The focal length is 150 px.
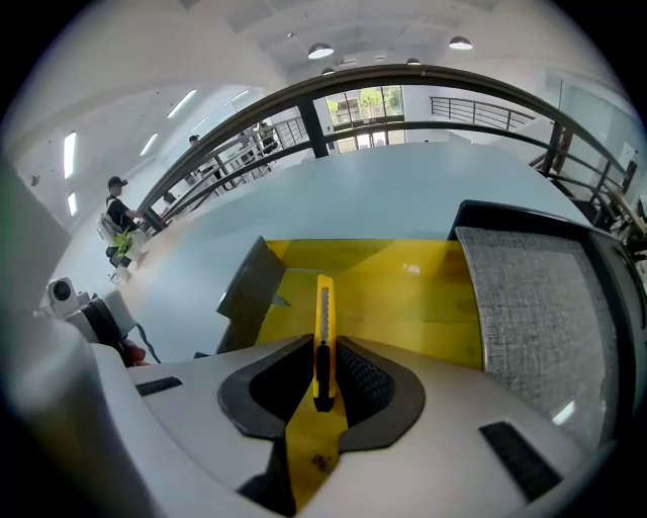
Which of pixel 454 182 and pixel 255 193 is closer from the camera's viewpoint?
pixel 454 182

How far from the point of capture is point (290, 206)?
27.8 centimetres

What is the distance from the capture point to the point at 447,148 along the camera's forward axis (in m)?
0.291

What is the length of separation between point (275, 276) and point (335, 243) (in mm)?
74

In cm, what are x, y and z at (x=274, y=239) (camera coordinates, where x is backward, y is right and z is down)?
(-23.2, -7.6, -3.4)

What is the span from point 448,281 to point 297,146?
0.706 meters

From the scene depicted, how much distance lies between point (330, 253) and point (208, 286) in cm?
21.3

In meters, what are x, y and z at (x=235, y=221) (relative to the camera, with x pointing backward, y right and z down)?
(-0.324, -0.207, -0.094)

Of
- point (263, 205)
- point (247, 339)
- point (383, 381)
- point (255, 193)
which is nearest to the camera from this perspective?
point (383, 381)

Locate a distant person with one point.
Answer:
[118, 206]

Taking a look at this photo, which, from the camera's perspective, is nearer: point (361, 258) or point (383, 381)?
point (383, 381)

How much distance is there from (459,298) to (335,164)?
397 millimetres

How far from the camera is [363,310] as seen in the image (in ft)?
0.396

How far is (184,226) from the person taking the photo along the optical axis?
512mm

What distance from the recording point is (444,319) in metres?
0.094

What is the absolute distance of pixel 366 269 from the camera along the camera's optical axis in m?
0.132

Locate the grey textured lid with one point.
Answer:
(536, 304)

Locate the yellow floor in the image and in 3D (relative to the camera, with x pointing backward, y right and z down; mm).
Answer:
(403, 293), at (-117, 67, 28)

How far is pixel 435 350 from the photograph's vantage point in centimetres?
8.5

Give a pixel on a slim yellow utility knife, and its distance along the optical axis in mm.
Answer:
(324, 329), 107 mm

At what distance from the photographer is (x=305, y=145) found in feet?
1.795
